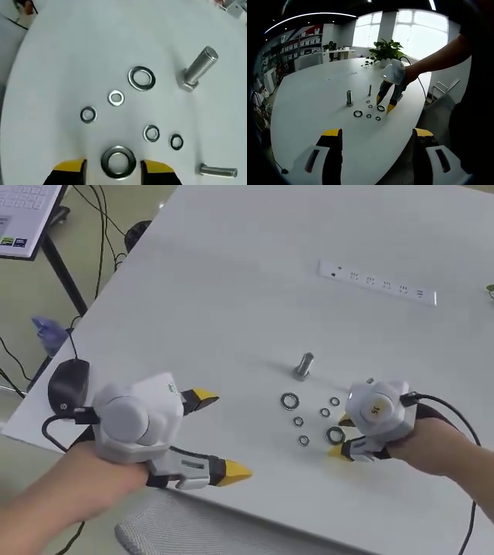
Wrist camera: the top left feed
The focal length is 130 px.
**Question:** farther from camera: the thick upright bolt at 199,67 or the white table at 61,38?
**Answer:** The white table lies farther out.

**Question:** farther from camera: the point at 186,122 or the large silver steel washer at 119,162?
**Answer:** The point at 186,122 lies farther out.

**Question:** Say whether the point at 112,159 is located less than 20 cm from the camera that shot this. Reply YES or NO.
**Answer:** YES

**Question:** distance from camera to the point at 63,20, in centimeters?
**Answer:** 20.7 cm.

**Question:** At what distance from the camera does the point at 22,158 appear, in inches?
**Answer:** 3.9 in, roughly.

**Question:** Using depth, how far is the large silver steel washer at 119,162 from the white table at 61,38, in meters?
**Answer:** Estimated: 0.200 m.

